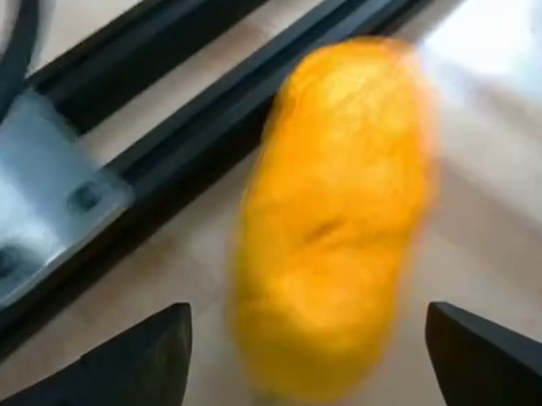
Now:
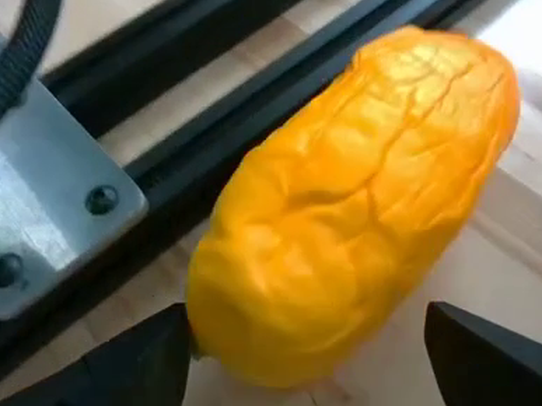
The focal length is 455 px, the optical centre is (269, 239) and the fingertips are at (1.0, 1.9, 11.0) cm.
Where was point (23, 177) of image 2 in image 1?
[14, 177]
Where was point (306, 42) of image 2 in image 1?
[264, 48]
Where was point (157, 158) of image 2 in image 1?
[137, 156]
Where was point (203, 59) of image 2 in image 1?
[175, 60]
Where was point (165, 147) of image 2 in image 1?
[144, 145]
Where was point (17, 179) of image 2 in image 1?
[9, 180]
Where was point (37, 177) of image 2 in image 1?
[27, 178]
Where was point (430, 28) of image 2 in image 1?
[375, 34]
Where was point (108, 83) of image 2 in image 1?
[89, 86]
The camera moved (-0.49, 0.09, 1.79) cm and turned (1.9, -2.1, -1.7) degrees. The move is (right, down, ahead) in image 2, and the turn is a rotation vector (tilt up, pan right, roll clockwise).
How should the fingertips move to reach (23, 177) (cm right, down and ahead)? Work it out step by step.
Same point in image 1: (14, 177)
Lens distortion: small
Corrected for the turn = (14, 177) rotated by (-1.9, 2.1, 1.7) degrees = (38, 186)
Shift in x = 38 - 23 = 15 px
Pixels from centre = 38 - 269 = -231 px
Depth = (focal length · move right - pixels from centre · move ahead) / shift = (455 · (-0.49) - (-231) · 1.79) / 15 = (-222.95 - (-413.49)) / 15 = 190.54 / 15 = 12.7 cm
Right of the camera ≈ -7.0 cm
Down from the camera ≈ -1.8 cm
From the fingertips = (right, down, depth) - fingertips = (-7.0, -1.8, 12.7) - (1.0, 1.9, 11.0) = (-8.0, -3.7, 1.7) cm
Between the fingers? no
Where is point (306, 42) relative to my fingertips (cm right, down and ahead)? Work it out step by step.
Same point in image 1: (264, 48)
Lens distortion: small
Corrected for the turn = (264, 48) rotated by (-1.9, 2.1, 1.7) degrees = (286, 66)
Shift in y = 66 - 42 = 24 px
Pixels from centre = 66 - 239 = -173 px
Depth = (focal length · move down - pixels from centre · move ahead) / shift = (455 · 0.09 - (-173) · 1.79) / 24 = (40.95 - (-309.67)) / 24 = 350.62 / 24 = 14.6 cm
Right of the camera = (x - centre x) · depth / focal length = (306 - 269) · 14.6 / 455 = 1.2 cm
Down from the camera = (y - centre y) · depth / focal length = (42 - 239) · 14.6 / 455 = -6.3 cm
From the fingertips = (right, down, depth) - fingertips = (1.2, -6.3, 14.6) - (1.0, 1.9, 11.0) = (0.2, -8.2, 3.6) cm
Between the fingers? no
